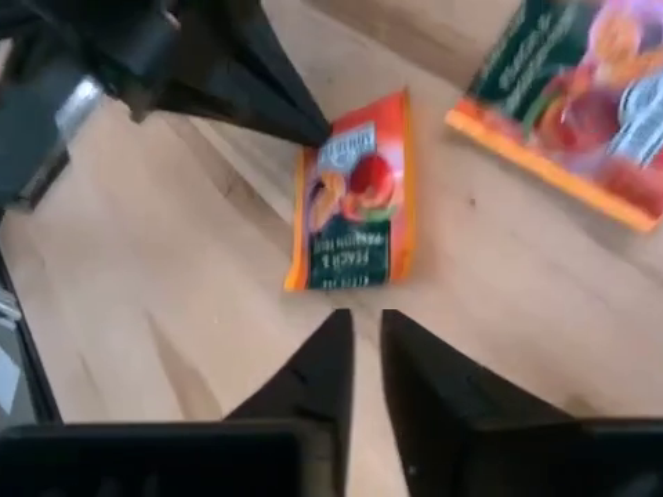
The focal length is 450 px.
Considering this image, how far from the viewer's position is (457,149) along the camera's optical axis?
0.168m

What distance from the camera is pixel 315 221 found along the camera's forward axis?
0.669 feet

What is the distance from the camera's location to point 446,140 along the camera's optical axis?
171 mm

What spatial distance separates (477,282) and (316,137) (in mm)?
97

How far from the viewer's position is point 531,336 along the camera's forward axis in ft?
0.480

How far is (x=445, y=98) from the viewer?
174 millimetres

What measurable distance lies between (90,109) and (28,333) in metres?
0.297

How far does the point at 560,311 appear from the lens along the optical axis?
0.465 ft

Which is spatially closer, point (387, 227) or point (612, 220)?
point (612, 220)

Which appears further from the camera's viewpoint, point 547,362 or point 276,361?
point 276,361

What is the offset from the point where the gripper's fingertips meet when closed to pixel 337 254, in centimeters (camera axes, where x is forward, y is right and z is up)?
(8.4, -0.7, 1.6)

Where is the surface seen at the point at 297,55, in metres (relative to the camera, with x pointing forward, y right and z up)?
(0.224, -0.017, 0.097)

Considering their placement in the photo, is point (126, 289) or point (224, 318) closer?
point (224, 318)

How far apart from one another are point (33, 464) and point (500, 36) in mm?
182

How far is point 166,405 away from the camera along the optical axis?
25.3 cm

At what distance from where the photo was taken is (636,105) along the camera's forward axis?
0.431ft

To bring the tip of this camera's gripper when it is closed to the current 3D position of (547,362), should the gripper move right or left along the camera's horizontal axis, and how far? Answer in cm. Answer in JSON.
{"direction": "right", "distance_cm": 5.9}

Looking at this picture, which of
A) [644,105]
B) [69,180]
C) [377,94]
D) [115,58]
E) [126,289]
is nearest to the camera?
[644,105]

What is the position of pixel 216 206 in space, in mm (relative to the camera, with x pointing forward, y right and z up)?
(247, -64, 23)

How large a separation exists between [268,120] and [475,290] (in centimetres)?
11.4

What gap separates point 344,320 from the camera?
0.097m

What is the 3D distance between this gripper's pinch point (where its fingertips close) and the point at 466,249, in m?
0.068

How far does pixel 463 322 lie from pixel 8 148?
0.170 metres

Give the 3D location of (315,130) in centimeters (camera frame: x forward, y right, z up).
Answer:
(20.5, -0.7, 5.4)

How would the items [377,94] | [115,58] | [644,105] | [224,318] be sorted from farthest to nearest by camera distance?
1. [224,318]
2. [377,94]
3. [115,58]
4. [644,105]

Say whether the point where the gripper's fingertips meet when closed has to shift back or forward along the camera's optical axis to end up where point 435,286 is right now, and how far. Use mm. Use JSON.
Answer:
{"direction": "forward", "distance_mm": 58}

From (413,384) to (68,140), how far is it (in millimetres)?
146
